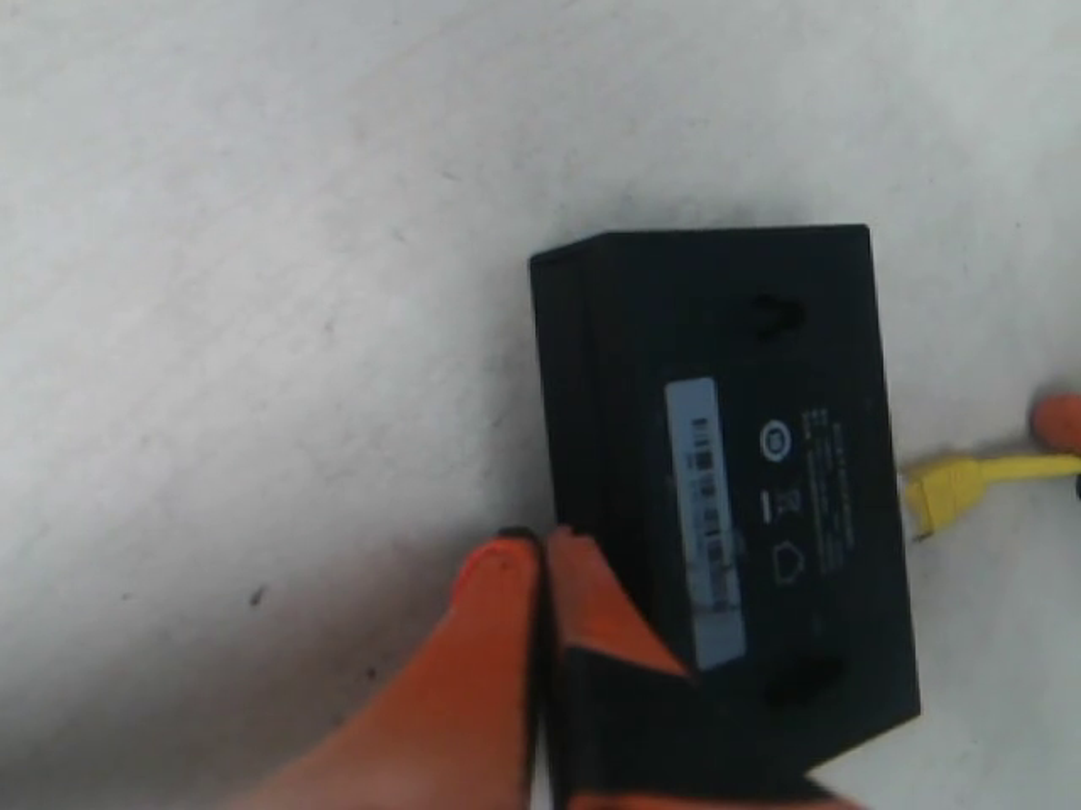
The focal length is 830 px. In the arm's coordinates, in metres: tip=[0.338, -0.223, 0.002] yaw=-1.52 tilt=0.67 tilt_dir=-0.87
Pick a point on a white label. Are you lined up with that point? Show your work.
White label: at (705, 515)
Going straight down, the gripper lands at: (504, 572)
Error right in the picture ~ 0.019 m
Error up in the picture ~ 0.011 m
Picture right, in the arm's axes = (cos(yaw), sin(yaw)) = (cos(-1.52), sin(-1.52)) = (0.051, -0.999)
Picture up, in the arm's axes = (-sin(yaw), cos(yaw)) = (0.999, 0.051)
Move = error right * picture right + error up * picture up = 0.019 * (0.051, -0.999) + 0.011 * (0.999, 0.051) = (0.012, -0.018) m
Target = tip + move = (0.338, -0.223) + (0.012, -0.018) = (0.350, -0.241) m
Length of the move = sqrt(0.012**2 + (-0.018)**2) = 0.022 m
Lined up (within 0.02 m)? 0.022 >= 0.02, so no
